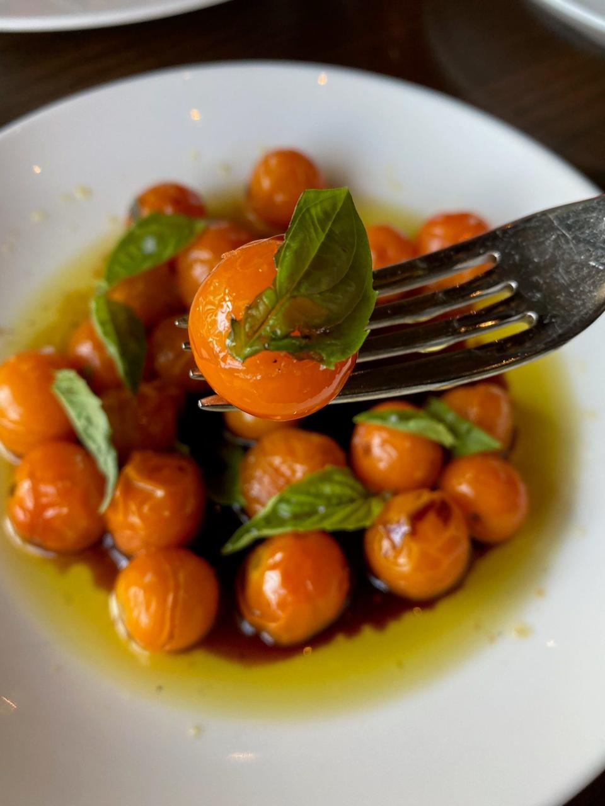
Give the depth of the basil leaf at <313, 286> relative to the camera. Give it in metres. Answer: Around 0.148 metres.
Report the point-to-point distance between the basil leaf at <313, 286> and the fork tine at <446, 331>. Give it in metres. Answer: Around 0.065 metres.
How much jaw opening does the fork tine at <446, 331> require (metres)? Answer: Around 0.005 metres.
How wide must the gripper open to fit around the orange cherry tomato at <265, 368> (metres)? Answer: Around 0.024 metres.
